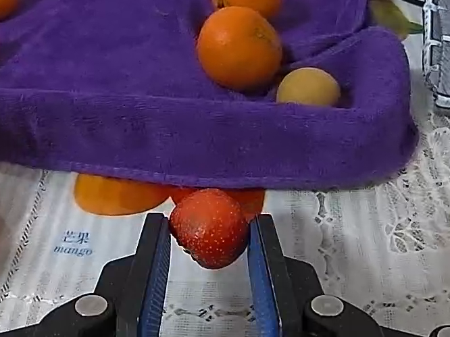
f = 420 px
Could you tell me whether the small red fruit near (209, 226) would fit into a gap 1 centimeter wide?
no
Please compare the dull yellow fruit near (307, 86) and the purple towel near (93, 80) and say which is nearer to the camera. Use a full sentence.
Between the dull yellow fruit near (307, 86) and the purple towel near (93, 80), the lens is nearest to the dull yellow fruit.
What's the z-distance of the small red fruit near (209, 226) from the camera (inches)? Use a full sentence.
The camera is separated from the small red fruit near (209, 226) by 4.4 inches.
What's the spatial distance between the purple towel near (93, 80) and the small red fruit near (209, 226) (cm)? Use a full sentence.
Measured point to point, the purple towel near (93, 80) and the small red fruit near (209, 226) are 14.0 centimeters apart.
